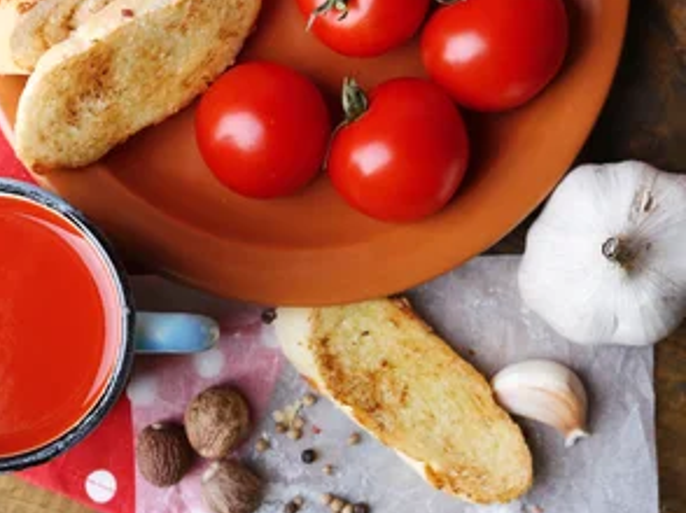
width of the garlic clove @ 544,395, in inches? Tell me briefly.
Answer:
The true width of the garlic clove @ 544,395 is 0.8 in.
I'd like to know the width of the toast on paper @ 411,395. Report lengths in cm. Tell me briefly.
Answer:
The width of the toast on paper @ 411,395 is 3.6 cm.
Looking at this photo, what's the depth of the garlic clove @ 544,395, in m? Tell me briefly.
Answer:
The z-distance from the camera to the garlic clove @ 544,395 is 0.619 m.
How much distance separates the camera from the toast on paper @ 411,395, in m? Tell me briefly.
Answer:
The distance from the camera to the toast on paper @ 411,395 is 0.625 m.
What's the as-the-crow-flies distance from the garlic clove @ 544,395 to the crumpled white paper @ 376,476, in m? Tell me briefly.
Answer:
The 3D distance between the garlic clove @ 544,395 and the crumpled white paper @ 376,476 comes to 0.058 m.
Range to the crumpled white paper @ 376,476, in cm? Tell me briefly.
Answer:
The crumpled white paper @ 376,476 sits 63.1 cm from the camera.
